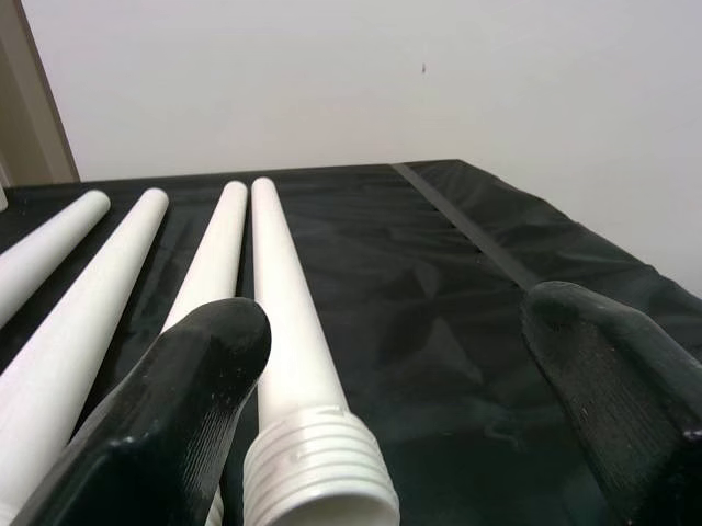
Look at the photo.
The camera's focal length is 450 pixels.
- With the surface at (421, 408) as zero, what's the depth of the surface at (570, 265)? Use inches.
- The gap is 5.2in.
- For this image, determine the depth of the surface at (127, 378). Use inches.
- It's 2.6in away.
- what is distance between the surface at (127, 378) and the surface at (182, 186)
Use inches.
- About 18.9in, straight-line.
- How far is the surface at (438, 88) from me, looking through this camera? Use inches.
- Its depth is about 25.1in.
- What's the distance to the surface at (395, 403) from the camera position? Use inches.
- Roughly 8.4in from the viewpoint.
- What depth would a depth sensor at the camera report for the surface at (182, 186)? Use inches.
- 19.9in from the camera.
